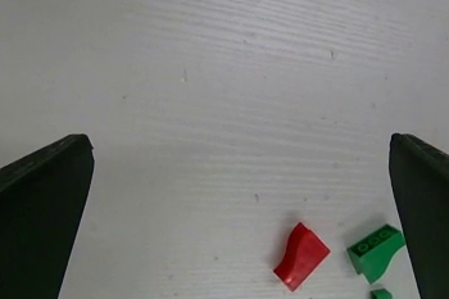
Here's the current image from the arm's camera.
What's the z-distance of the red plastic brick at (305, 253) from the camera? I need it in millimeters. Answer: Close to 283 mm.
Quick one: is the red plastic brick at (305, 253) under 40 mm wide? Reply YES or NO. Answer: YES
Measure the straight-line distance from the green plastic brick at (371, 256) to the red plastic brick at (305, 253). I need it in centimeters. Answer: About 4.3 cm, straight-line.
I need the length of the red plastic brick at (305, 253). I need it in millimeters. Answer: Roughly 32 mm at its longest.
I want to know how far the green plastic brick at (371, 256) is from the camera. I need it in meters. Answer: 0.296 m.
